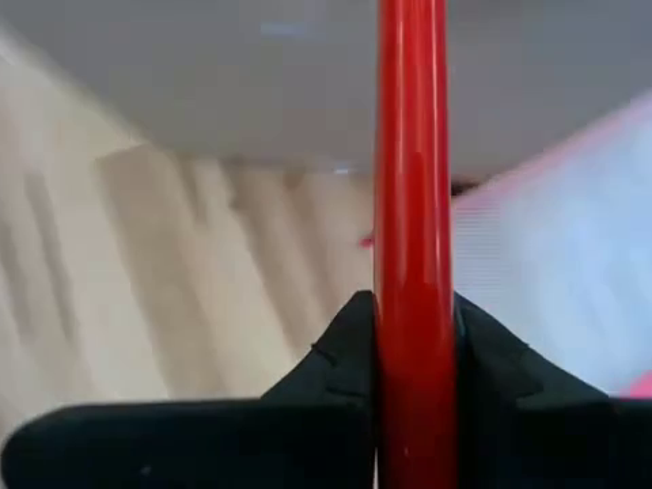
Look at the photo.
How far does pixel (549,198) lie from the point of view of this shot? Answer: ~35.8 cm
How long would a straight line from pixel (118,304) to pixel (556,281) be? Answer: ~35.6 cm
Work out how far pixel (556,281) is from the camera's viewpoint. Answer: ~35.8 cm
